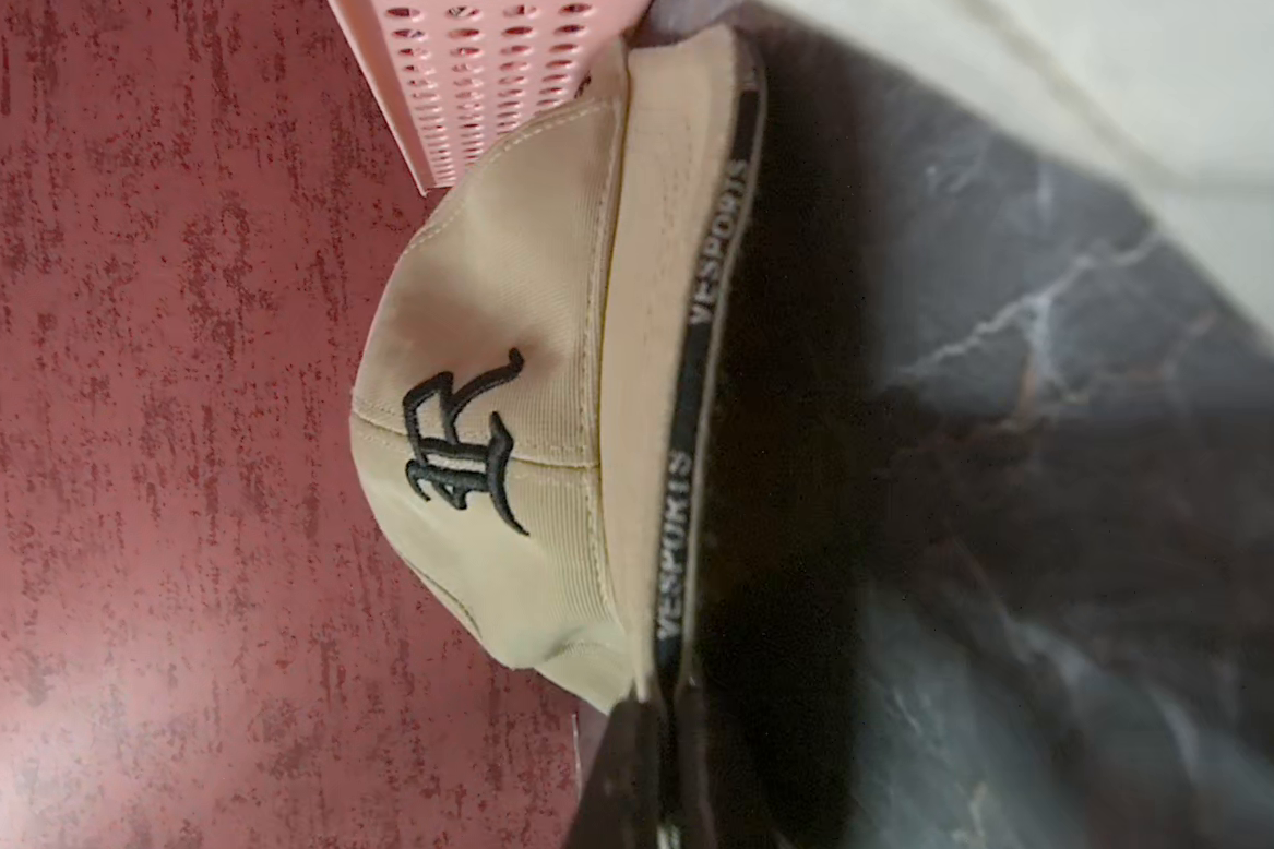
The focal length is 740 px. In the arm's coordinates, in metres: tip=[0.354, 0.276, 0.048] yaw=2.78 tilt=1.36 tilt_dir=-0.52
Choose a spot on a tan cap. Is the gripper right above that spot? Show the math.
Tan cap: at (533, 383)
Where the gripper would land: (918, 695)
Error right in the image ≈ -0.085 m
Error up in the image ≈ 0.014 m
Image right, in the arm's axes = (cos(yaw), sin(yaw)) = (cos(2.78), sin(2.78)) = (-0.935, 0.354)
Image up, in the arm's axes = (-sin(yaw), cos(yaw)) = (-0.354, -0.935)
Move = error right * image right + error up * image up = -0.085 * (-0.935, 0.354) + 0.014 * (-0.354, -0.935) = (0.075, -0.043) m
Goal = tip + move = (0.354, 0.276) + (0.075, -0.043) = (0.429, 0.233) m
Distance to move = sqrt(0.075^2 + (-0.043)^2) = 0.086 m
Lined up (within 0.02 m)? 0.086 >= 0.02, so no
